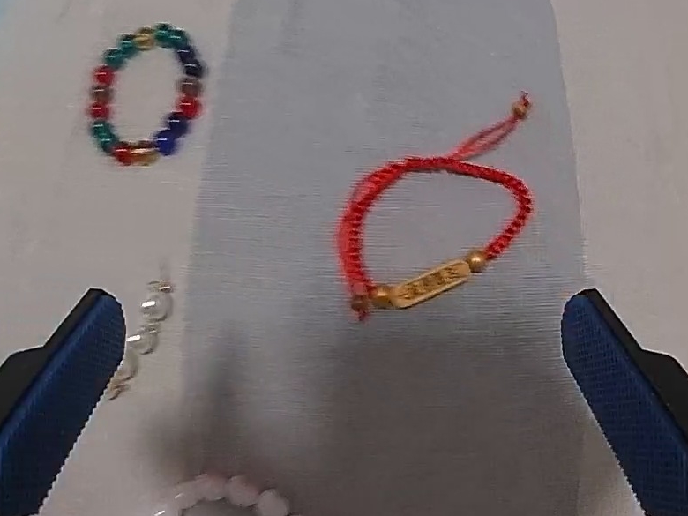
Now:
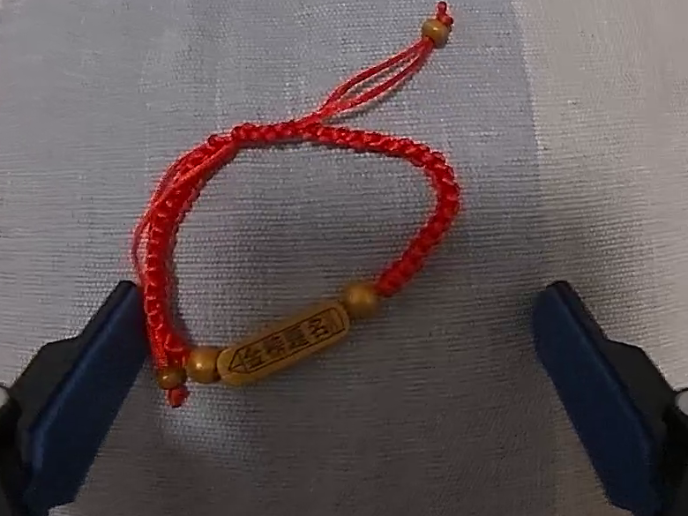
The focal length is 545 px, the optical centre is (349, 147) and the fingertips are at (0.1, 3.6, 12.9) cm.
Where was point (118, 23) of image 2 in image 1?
[318, 84]
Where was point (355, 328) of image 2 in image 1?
[471, 277]
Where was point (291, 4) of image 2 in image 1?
[434, 85]
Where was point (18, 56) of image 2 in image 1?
[241, 97]
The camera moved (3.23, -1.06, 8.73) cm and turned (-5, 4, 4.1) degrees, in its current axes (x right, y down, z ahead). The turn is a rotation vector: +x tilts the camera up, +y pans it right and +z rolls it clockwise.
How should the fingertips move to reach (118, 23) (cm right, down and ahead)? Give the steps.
Same point in image 1: (318, 84)
Lens distortion: too large to triangulate
Estimated depth ≈ 13.7 cm
Right of the camera ≈ -6.3 cm
Down from the camera ≈ -3.4 cm
From the fingertips = (right, down, depth) - fingertips = (-6.3, -3.4, 13.7) - (0.1, 3.6, 12.9) = (-6.4, -7.0, 0.8) cm
Between the fingers? no
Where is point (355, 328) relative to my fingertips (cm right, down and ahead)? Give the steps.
Same point in image 1: (471, 277)
Lens distortion: small
Corrected for the turn = (471, 277) rotated by (5, -4, -4.1) degrees = (437, 219)
Parallax in y = 219 - 328 = -109 px
Pixels from centre = 219 - 147 = 72 px
Depth = (focal length * move down - pixels from centre * move ahead) / parallax = (545 * (-1.06) - 72 * 8.73) / (-109) = (-577.7 - 628.56) / (-109) = -1206.26 / (-109) = 11.1 cm
Right of the camera = (x - centre x) * depth / focal length = (355 - 349) * 11.1 / 545 = 0.1 cm
Down from the camera = (y - centre y) * depth / focal length = (328 - 147) * 11.1 / 545 = 3.7 cm
From the fingertips = (right, down, depth) - fingertips = (0.1, 3.7, 11.1) - (0.1, 3.6, 12.9) = (0.0, 0.1, -1.8) cm
Between the fingers? yes
